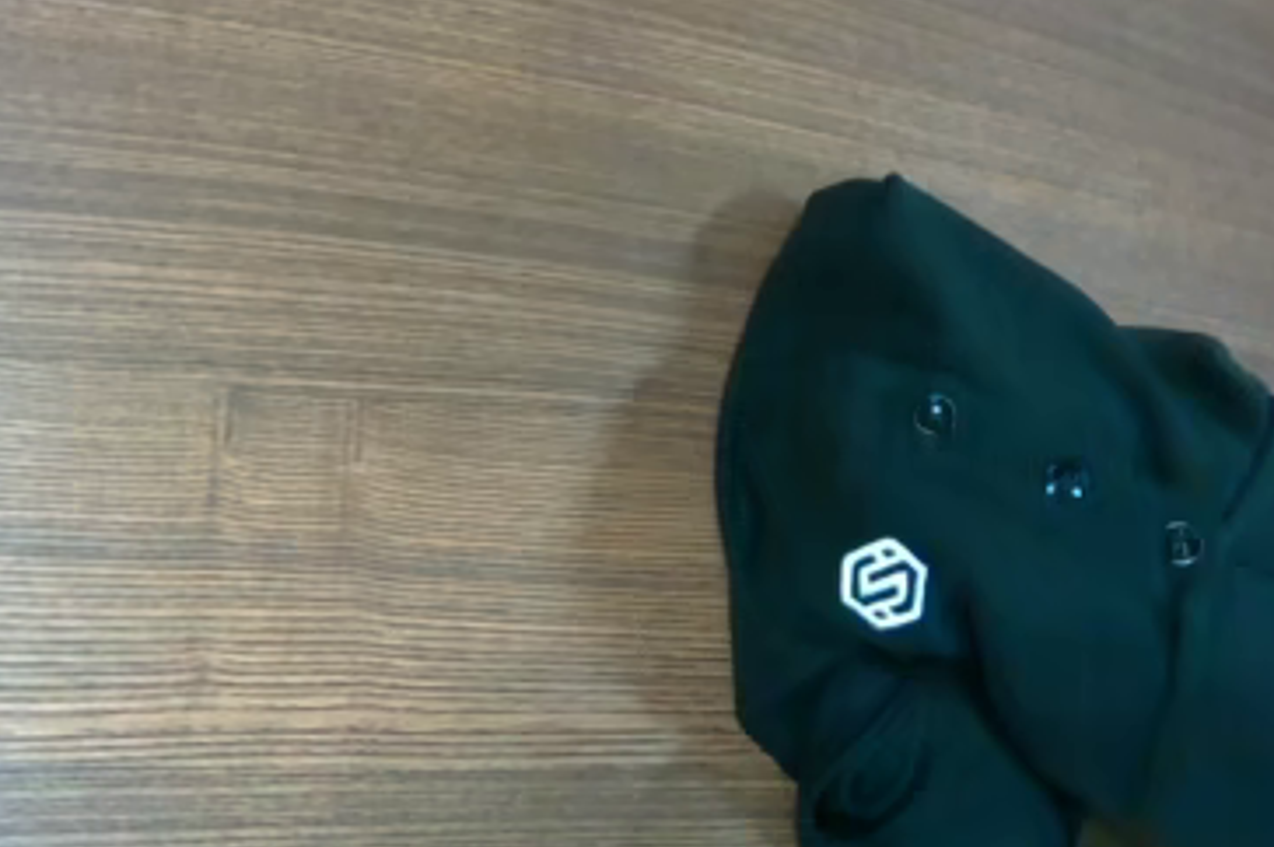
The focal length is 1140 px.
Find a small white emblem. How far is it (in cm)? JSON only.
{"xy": [883, 575], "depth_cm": 30.9}
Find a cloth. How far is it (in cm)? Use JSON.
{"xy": [1069, 551], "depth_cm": 30.9}
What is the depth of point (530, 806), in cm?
31.4
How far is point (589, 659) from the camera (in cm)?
32.9
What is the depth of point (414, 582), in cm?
31.7
